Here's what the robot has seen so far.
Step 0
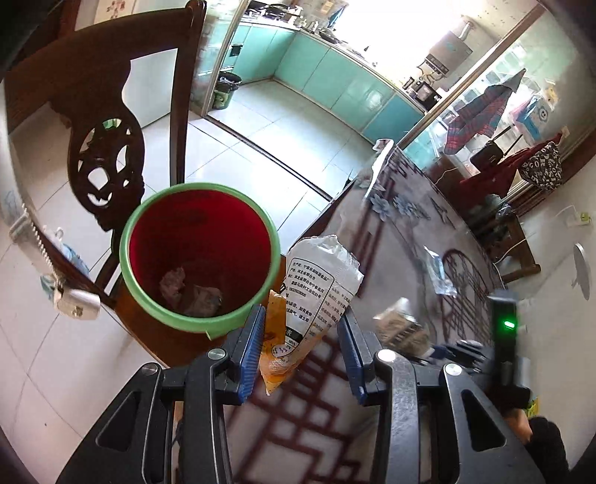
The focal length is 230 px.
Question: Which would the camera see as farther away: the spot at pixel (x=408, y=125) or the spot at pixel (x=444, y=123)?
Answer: spot at pixel (x=408, y=125)

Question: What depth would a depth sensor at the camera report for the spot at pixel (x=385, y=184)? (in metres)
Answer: 0.49

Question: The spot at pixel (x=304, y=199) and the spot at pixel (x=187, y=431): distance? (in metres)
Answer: 1.47

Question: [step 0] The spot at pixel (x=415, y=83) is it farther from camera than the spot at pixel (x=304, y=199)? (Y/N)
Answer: Y

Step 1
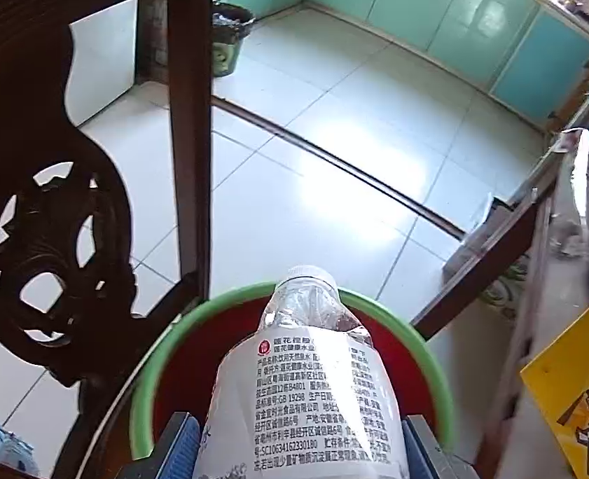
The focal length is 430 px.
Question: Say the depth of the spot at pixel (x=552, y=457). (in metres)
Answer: 0.24

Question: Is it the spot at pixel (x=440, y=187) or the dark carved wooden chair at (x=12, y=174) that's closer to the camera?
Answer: dark carved wooden chair at (x=12, y=174)

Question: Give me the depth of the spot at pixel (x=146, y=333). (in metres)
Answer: 0.47

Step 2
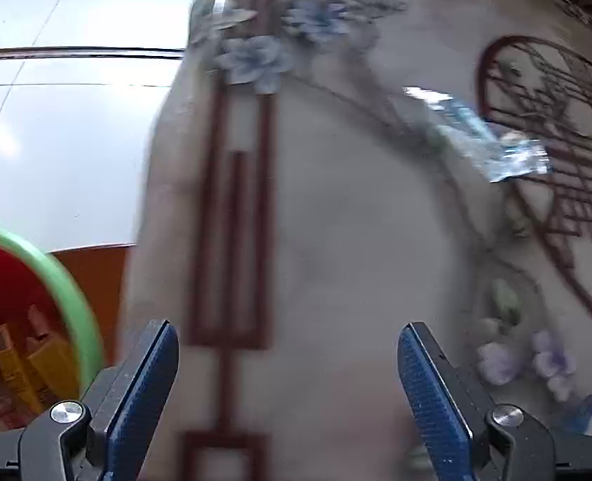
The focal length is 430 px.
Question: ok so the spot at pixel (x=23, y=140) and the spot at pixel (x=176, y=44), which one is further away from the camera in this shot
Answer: spot at pixel (x=176, y=44)

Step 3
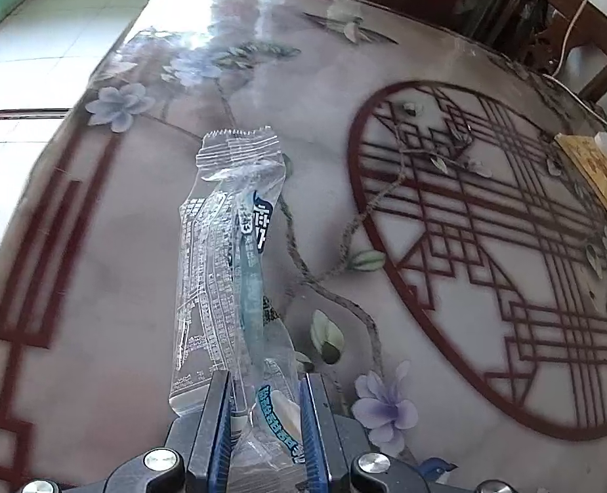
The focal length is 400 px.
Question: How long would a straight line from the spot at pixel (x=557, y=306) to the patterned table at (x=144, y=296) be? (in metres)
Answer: 0.34

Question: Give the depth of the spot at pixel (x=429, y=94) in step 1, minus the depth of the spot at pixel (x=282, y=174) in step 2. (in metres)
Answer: 1.89

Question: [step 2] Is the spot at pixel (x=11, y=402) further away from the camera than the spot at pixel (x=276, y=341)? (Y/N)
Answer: Y

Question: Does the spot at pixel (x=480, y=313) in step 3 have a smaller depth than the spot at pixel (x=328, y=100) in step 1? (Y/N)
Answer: Y

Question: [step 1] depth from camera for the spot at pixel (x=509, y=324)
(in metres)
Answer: 1.30

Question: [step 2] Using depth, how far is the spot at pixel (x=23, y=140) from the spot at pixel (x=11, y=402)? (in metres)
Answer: 0.99

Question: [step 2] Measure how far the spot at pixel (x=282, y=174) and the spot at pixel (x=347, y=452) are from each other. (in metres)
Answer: 0.17

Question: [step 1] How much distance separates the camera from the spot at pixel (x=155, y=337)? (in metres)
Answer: 0.49

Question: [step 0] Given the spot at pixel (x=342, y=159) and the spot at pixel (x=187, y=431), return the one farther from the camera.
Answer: spot at pixel (x=342, y=159)

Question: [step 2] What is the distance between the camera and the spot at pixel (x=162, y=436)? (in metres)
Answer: 0.19

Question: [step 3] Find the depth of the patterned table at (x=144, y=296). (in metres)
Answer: 0.22

